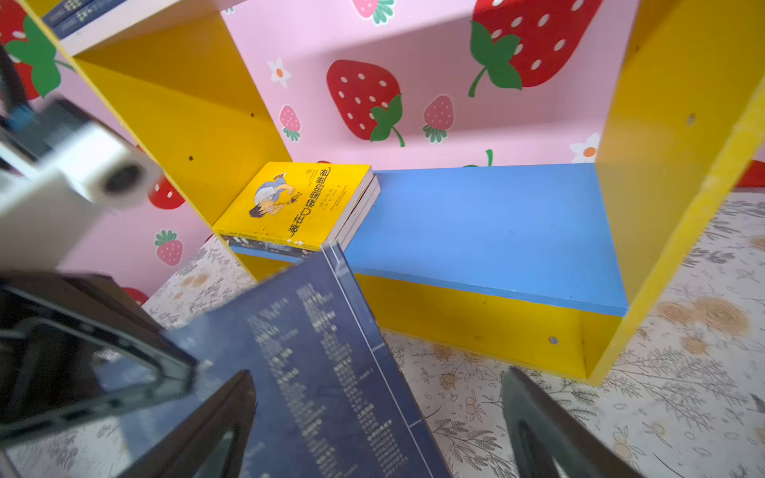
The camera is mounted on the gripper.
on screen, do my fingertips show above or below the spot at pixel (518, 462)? Above
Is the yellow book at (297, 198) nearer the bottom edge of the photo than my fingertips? No
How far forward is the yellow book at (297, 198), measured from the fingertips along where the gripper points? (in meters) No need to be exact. About 0.30 m
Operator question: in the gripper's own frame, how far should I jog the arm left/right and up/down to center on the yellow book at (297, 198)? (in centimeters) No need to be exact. Left 11 cm, then down 4 cm
